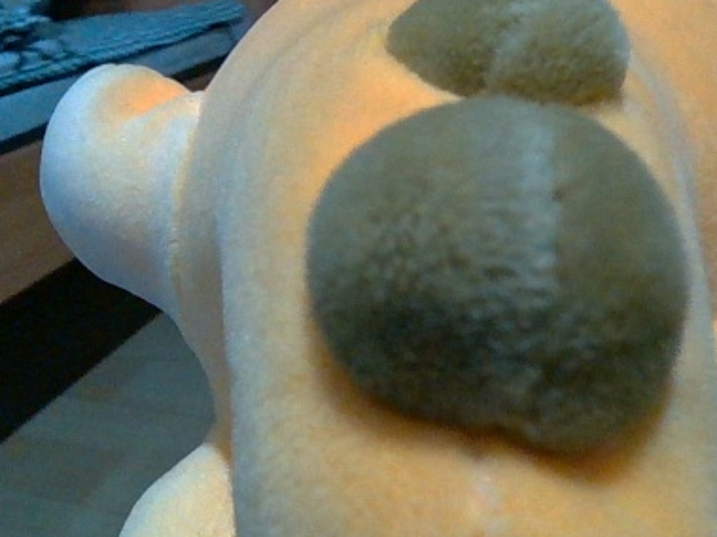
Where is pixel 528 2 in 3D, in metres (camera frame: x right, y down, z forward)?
(0.014, -0.022, 0.061)

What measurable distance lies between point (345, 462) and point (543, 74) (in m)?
0.03

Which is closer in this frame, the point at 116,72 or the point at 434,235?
the point at 434,235

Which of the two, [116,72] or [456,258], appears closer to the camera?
[456,258]

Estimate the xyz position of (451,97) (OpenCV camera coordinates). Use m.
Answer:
(0.008, -0.014, 0.063)

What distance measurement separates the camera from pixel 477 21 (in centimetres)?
6.2

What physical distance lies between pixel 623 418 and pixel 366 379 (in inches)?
0.73

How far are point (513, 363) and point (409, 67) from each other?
2.9cm

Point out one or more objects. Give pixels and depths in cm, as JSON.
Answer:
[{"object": "yellow plush dinosaur", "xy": [500, 273], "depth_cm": 5.0}]

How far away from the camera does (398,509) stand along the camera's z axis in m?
0.05

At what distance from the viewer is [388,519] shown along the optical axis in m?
0.05

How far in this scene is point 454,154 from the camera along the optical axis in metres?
0.05

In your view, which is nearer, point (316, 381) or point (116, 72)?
point (316, 381)

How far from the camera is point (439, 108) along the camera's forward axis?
0.06 m

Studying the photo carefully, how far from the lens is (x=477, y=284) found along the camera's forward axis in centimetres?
5.0

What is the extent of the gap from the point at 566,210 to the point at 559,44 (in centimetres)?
1.7

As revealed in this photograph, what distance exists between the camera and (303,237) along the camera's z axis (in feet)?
0.20

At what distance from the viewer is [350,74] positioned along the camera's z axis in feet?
0.23
